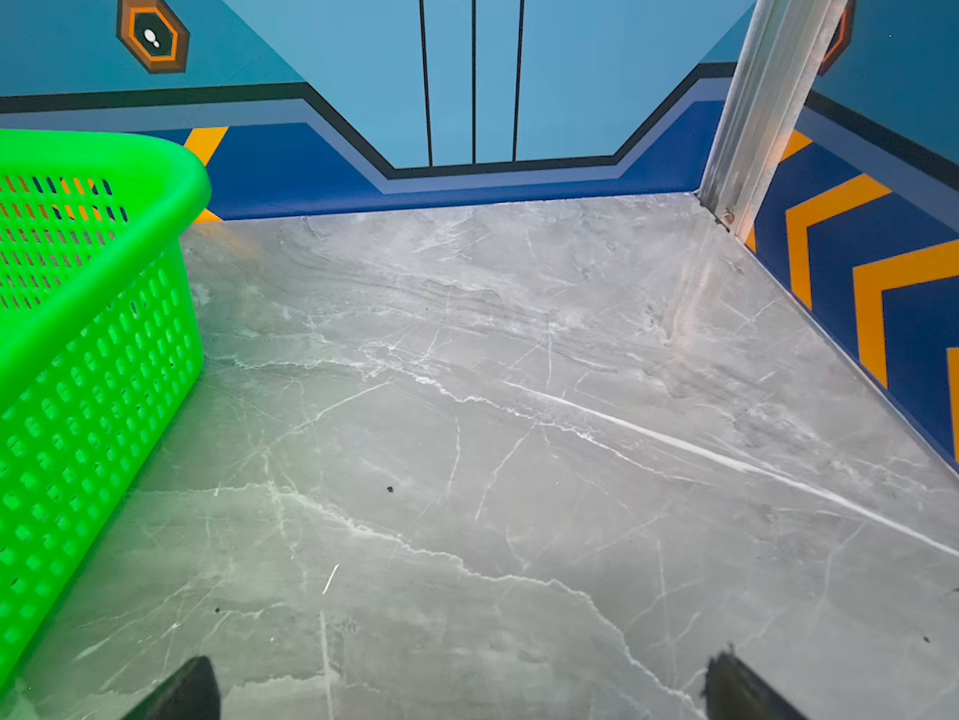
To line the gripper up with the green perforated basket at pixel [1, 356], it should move 12.0 cm to the left and 4.2 cm up.
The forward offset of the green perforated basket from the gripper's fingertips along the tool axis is 5.7 cm.
